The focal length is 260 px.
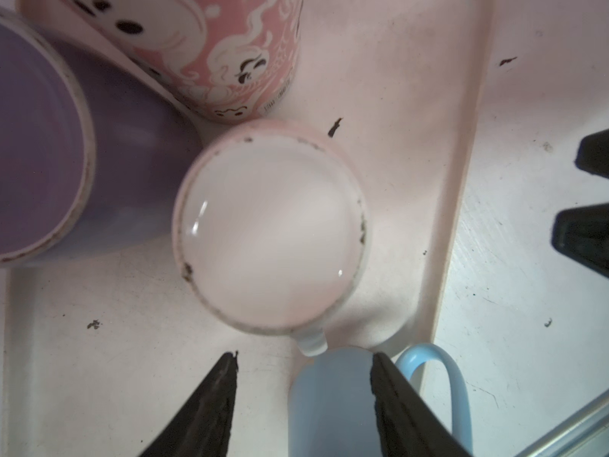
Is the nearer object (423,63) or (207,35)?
(207,35)

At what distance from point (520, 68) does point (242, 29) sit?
0.19m

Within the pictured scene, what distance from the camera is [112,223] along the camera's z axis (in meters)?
0.09

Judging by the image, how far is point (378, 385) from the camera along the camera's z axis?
8.7 cm

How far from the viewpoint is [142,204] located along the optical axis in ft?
0.34

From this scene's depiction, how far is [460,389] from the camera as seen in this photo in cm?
13.3

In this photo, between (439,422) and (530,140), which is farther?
(530,140)

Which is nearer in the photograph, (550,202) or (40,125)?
(40,125)

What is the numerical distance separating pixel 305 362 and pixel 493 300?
145 millimetres

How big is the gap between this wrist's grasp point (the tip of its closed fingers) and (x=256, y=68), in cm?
11.3

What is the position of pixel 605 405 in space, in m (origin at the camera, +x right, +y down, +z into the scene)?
(0.238, 0.131, 0.205)

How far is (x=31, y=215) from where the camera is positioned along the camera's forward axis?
8.0cm

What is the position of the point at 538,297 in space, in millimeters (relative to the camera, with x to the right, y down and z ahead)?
(174, 48, 191)

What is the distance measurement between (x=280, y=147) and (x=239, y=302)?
0.04 m

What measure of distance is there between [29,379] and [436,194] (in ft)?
0.97

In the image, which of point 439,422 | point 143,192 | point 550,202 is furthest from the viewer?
point 550,202

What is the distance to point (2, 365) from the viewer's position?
0.17 meters

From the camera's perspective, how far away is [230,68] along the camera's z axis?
0.311 feet

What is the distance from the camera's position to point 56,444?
0.18m

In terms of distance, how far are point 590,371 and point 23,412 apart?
41.4 cm

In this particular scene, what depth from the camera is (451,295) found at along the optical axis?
187 millimetres

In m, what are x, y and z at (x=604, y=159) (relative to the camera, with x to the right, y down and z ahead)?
(0.139, -0.030, 0.118)

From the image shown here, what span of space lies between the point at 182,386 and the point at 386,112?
222mm

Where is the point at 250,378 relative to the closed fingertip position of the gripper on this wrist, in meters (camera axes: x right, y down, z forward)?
(-0.037, 0.050, 0.087)

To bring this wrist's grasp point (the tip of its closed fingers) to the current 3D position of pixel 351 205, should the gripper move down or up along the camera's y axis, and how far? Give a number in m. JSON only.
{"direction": "up", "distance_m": 0.055}

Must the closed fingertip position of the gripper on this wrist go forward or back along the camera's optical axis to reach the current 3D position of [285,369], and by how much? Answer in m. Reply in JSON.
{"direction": "forward", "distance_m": 0.088}

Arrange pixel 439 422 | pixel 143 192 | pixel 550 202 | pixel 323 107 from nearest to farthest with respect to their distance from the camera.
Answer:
pixel 439 422 < pixel 143 192 < pixel 323 107 < pixel 550 202
